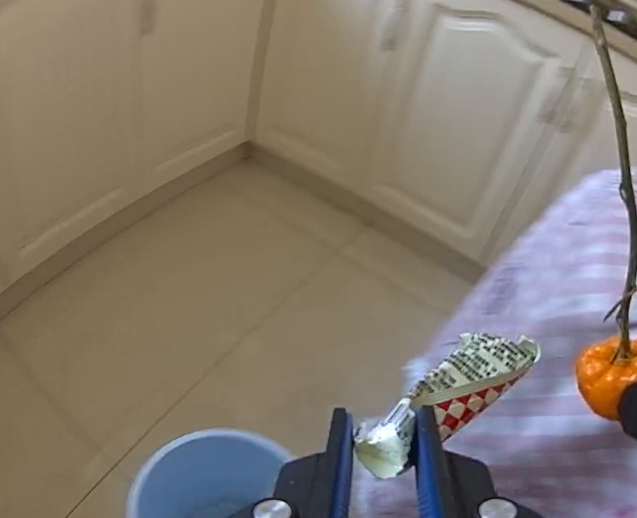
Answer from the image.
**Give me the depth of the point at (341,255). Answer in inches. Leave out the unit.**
50.2

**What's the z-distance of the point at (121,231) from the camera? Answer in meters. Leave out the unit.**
1.207

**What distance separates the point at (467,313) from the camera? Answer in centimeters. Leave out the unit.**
50.8

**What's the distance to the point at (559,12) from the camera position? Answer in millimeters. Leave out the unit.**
771

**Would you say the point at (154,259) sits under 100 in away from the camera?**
yep

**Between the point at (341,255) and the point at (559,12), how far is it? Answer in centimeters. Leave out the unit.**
83.3

